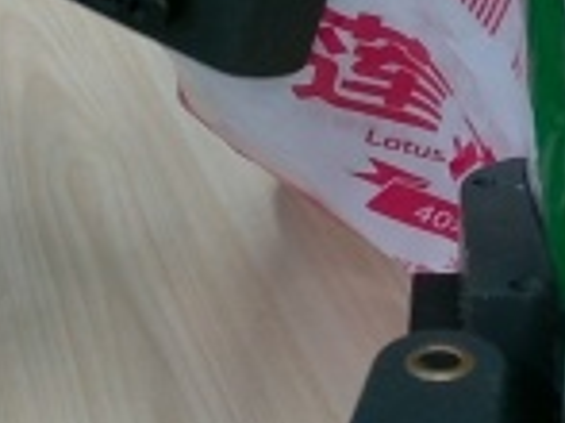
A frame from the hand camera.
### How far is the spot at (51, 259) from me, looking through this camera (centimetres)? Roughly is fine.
27 centimetres

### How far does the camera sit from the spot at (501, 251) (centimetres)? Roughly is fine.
8 centimetres

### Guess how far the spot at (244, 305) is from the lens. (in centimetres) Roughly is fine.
24 centimetres

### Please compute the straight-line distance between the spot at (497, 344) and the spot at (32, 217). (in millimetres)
228 millimetres

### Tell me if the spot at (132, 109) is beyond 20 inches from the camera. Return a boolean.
false

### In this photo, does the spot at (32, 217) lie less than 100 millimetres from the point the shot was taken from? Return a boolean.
false

